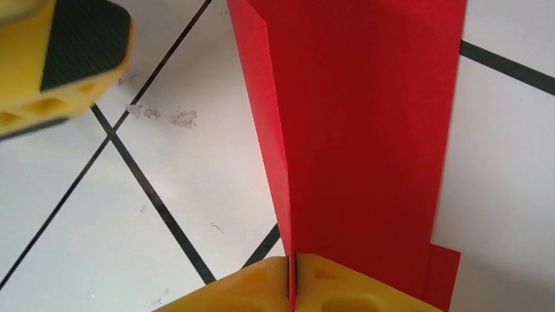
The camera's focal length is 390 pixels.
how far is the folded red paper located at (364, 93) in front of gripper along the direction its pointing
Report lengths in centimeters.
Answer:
roughly 3.8 cm
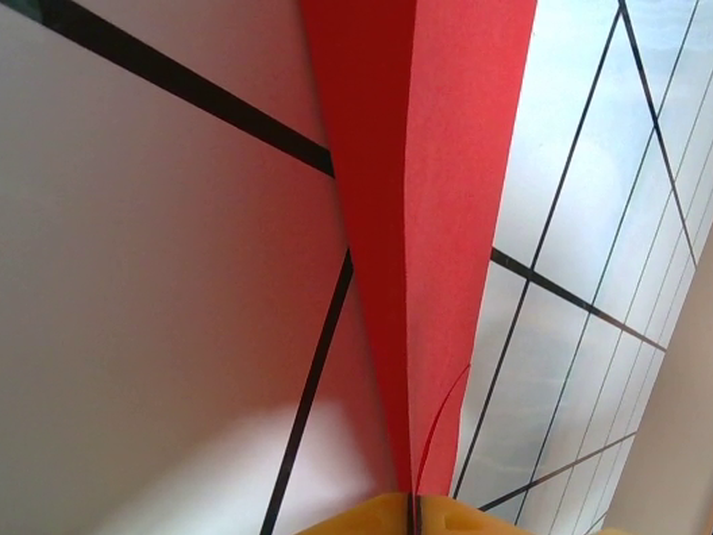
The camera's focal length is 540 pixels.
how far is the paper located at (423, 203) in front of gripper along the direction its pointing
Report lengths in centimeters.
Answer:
roughly 4.2 cm
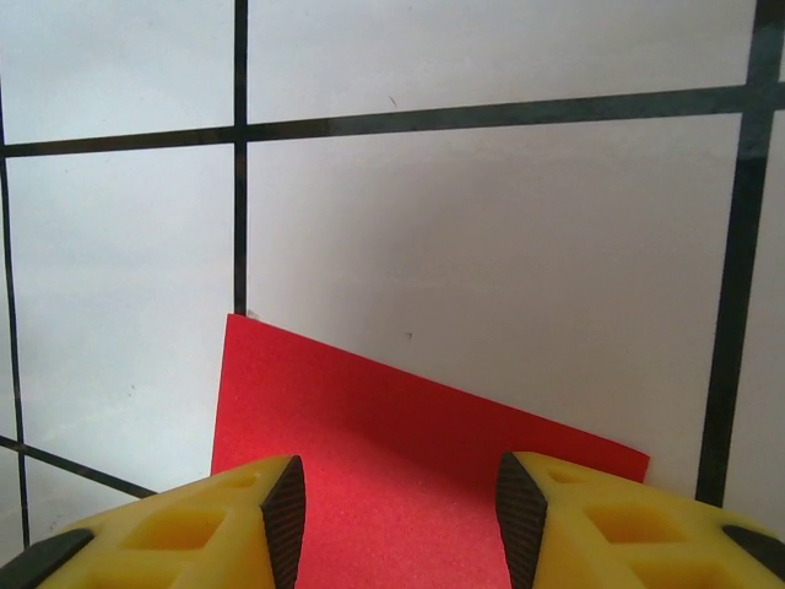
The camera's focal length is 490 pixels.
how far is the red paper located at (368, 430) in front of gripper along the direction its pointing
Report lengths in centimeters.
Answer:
roughly 1.4 cm
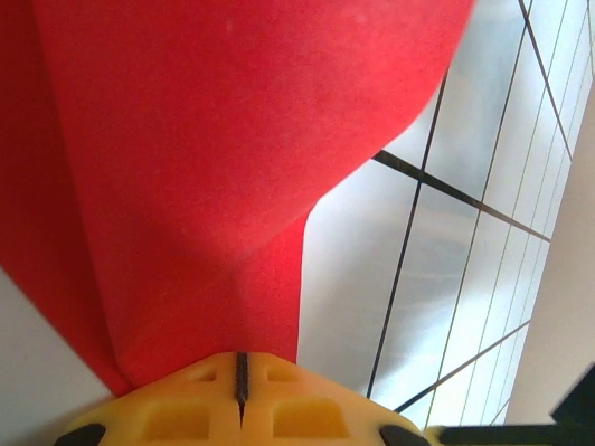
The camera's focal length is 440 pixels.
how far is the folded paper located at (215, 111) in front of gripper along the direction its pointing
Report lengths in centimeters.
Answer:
roughly 0.5 cm
